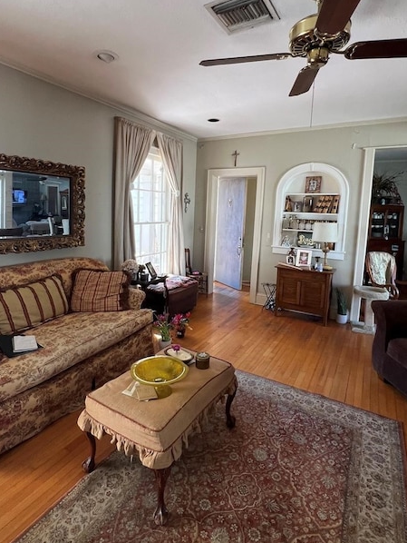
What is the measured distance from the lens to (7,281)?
2552 mm

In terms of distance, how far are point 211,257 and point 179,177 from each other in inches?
60.7

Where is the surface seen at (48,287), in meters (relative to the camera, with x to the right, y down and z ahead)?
(-1.45, 0.13, 2.76)

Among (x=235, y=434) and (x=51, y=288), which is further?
(x=51, y=288)

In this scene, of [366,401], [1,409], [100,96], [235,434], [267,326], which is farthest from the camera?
[267,326]

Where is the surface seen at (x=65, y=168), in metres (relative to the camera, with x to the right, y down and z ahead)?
(-1.45, -1.09, 3.01)

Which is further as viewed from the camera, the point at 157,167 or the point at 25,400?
the point at 157,167

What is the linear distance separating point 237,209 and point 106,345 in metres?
4.12

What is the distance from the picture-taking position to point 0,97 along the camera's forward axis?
2.42 metres

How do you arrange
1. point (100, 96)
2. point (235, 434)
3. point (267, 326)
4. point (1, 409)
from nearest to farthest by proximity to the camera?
point (1, 409) → point (235, 434) → point (100, 96) → point (267, 326)

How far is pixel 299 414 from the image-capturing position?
97.6 inches

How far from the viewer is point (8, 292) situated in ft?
7.99

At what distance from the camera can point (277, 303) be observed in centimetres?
464

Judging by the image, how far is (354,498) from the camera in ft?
5.99

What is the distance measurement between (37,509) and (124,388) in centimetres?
69

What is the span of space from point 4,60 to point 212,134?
10.7 feet

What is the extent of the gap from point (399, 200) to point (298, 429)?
5247 millimetres

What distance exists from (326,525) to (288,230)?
3.78 m

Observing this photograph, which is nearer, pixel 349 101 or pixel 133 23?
pixel 133 23

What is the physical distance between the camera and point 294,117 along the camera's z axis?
3.95 m

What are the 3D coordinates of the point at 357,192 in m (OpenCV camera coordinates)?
(2.10, -1.11, 4.29)

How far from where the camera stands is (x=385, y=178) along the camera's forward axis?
6283 mm

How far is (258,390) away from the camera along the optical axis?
8.97ft
